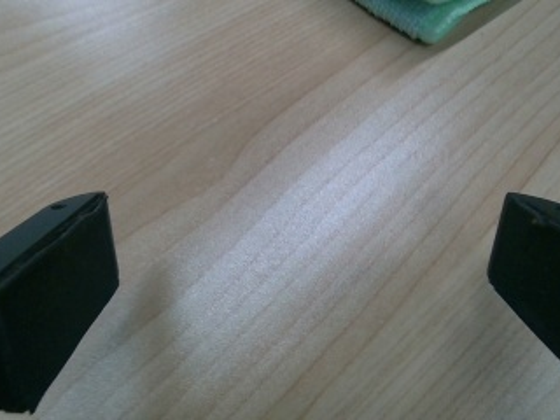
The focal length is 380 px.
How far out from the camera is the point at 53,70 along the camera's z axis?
0.478 feet

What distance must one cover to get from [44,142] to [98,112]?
21mm

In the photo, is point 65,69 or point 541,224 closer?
point 541,224

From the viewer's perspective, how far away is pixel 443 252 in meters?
0.113

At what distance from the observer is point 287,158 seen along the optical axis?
0.419 ft

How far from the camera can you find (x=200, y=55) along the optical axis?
5.85 inches

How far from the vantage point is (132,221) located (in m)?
0.118

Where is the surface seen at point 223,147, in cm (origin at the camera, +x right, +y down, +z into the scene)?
(-1.9, -2.1, 13.0)

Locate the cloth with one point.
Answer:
(422, 18)

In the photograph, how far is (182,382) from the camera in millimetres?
99

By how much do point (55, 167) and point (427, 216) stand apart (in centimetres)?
12.3

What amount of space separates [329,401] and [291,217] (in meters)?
0.052

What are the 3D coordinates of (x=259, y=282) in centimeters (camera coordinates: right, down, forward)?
(-0.6, 2.1, 11.0)

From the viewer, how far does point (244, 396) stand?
9.7 cm

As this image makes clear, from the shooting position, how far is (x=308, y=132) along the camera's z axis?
132 millimetres

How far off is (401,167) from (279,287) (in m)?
0.057

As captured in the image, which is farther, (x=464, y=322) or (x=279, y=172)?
(x=279, y=172)

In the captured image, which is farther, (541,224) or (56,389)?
(56,389)
